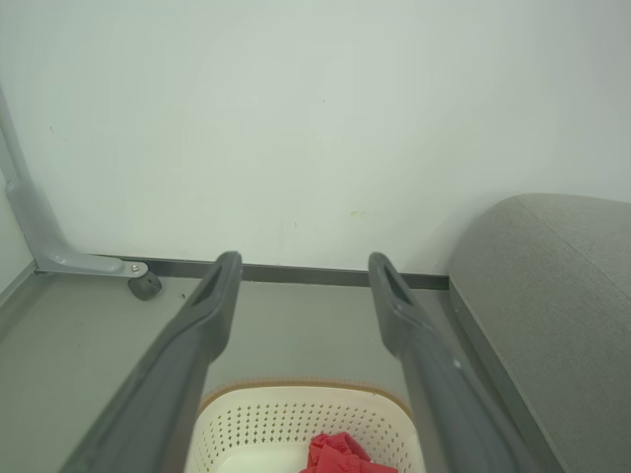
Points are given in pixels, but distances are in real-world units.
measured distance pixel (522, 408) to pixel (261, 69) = 707 millimetres
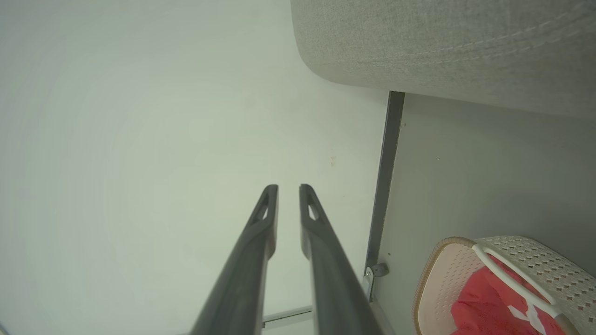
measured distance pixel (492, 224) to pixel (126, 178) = 855 millimetres
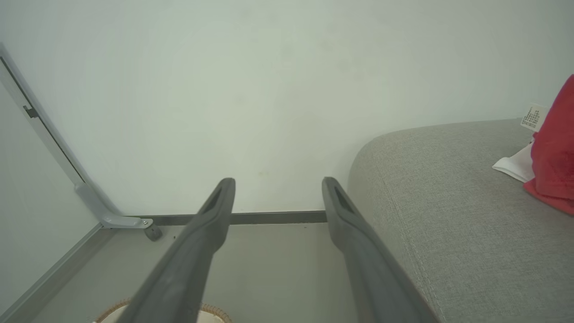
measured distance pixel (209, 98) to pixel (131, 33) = 215 millimetres
